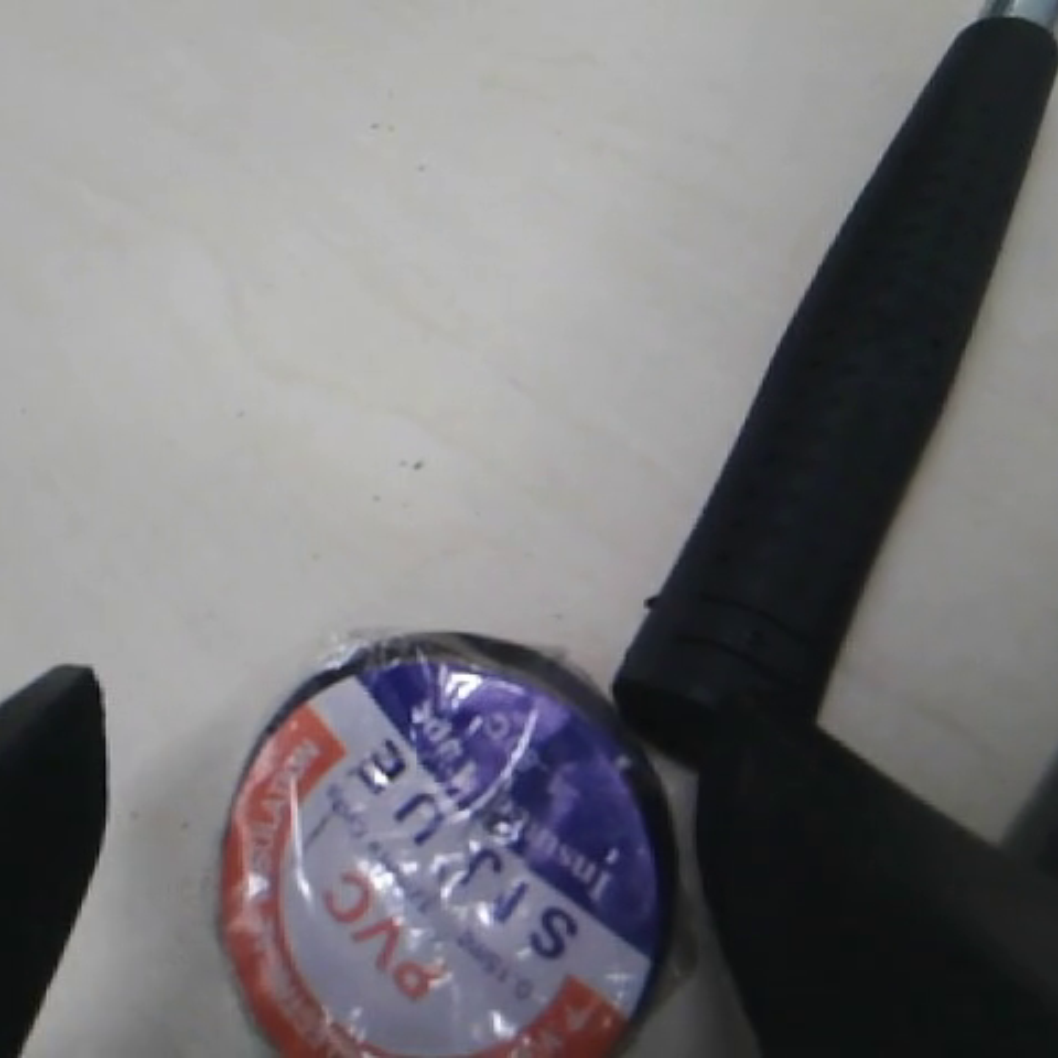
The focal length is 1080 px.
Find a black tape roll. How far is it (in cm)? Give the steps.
Location: (448, 871)
Endpoints: (221, 847), (671, 847)
Size in the image = 671 - 221 = 450 px
True size ≈ 4.7 cm
Depth = focal length × true size / size in the image = 1080 × 4.7 / 450 = 11.3 cm
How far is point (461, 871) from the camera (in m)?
0.11
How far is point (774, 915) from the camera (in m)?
0.10
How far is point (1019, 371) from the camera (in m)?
0.16
